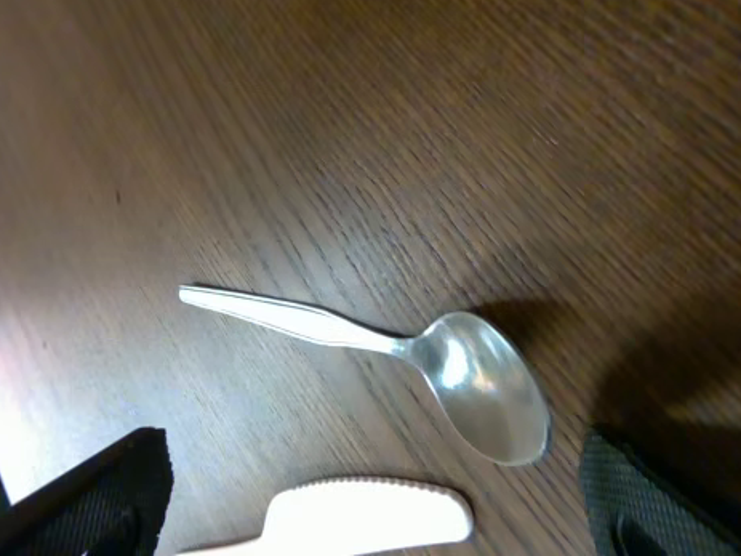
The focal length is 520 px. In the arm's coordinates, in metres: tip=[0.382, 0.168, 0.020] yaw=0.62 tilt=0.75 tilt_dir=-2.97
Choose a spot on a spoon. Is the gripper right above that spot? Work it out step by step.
Spoon: at (469, 362)
Going straight down, the gripper lands at: (444, 413)
Error right in the picture ≈ 0.006 m
Error up in the picture ≈ 0.014 m
Picture right, in the arm's axes = (cos(yaw), sin(yaw)) = (cos(0.62), sin(0.62)) = (0.814, 0.581)
Picture up, in the arm's axes = (-sin(yaw), cos(yaw)) = (-0.581, 0.814)
Move = error right * picture right + error up * picture up = 0.006 * (0.814, 0.581) + 0.014 * (-0.581, 0.814) = (-0.003, 0.015) m
Target = tip + move = (0.382, 0.168) + (-0.003, 0.015) = (0.379, 0.183) m
Length of the move = sqrt((-0.003)^2 + 0.015^2) = 0.015 m
Lined up (within 0.02 m)? 0.015 < 0.02, so yes
